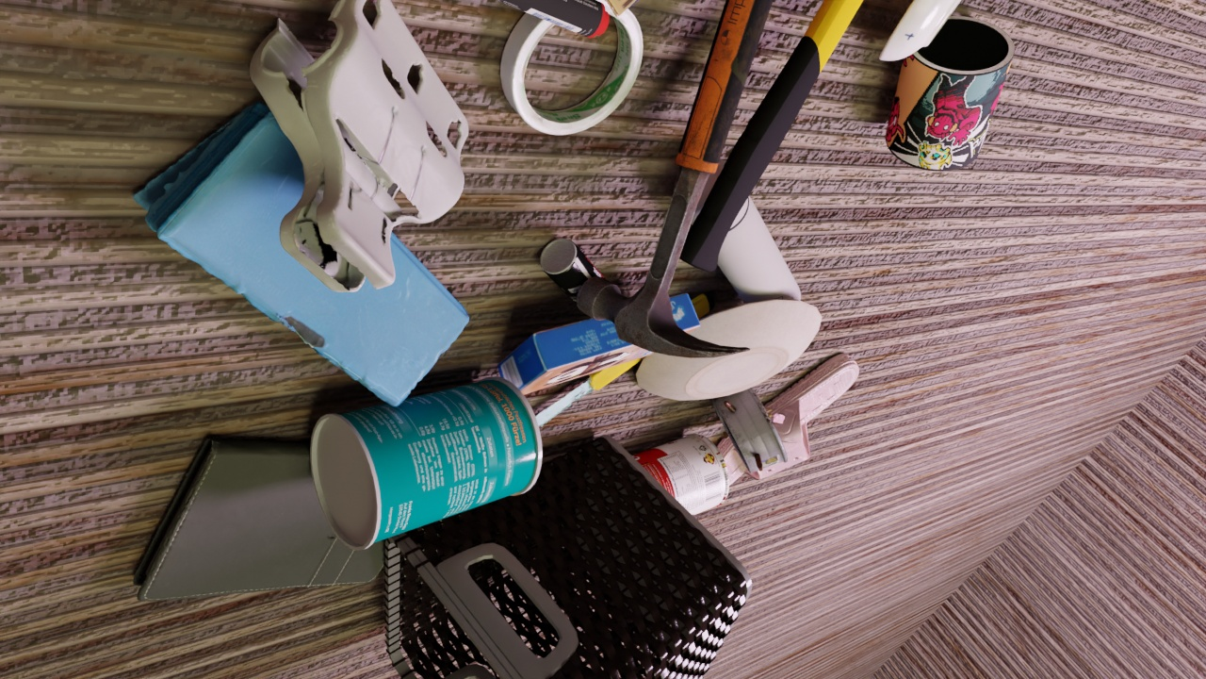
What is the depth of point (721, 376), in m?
0.830
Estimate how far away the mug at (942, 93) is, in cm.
74.1
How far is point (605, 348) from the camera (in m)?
0.704
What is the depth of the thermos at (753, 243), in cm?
75.1
